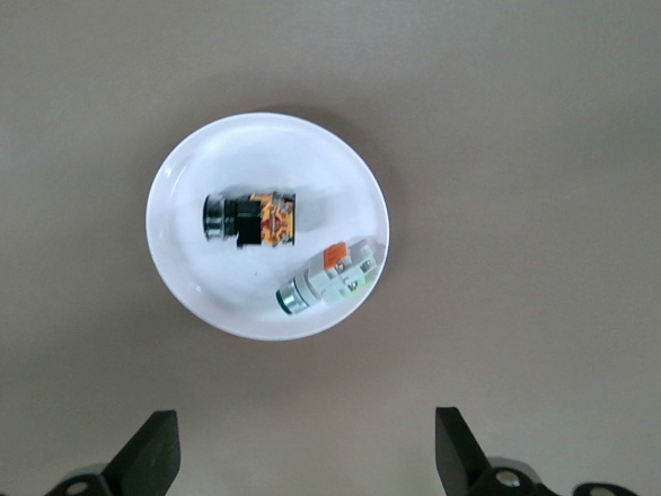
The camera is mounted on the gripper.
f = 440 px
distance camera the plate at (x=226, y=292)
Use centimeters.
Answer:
36.8 cm
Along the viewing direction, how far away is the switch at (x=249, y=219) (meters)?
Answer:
0.316 m
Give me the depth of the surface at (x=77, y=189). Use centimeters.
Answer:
33.8 cm
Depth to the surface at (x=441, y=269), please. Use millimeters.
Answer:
366 mm
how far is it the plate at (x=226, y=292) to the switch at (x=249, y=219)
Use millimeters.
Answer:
83 mm
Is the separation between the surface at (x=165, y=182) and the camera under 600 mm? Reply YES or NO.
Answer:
YES
